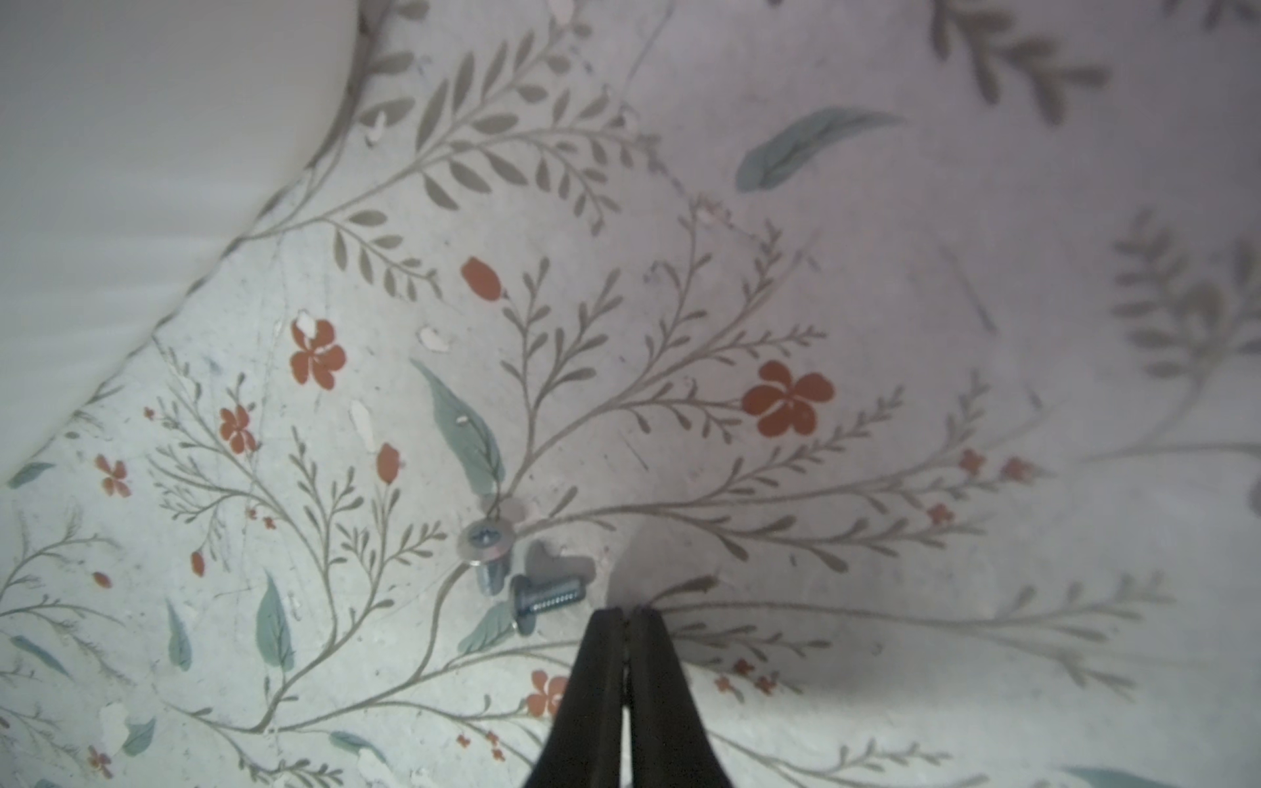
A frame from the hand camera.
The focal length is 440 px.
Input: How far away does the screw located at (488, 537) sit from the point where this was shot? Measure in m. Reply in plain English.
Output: The estimated depth of the screw located at (488, 537) from the camera is 0.103 m.
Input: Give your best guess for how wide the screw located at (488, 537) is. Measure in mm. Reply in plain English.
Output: Width-wise, the screw located at (488, 537) comes in at 13 mm.
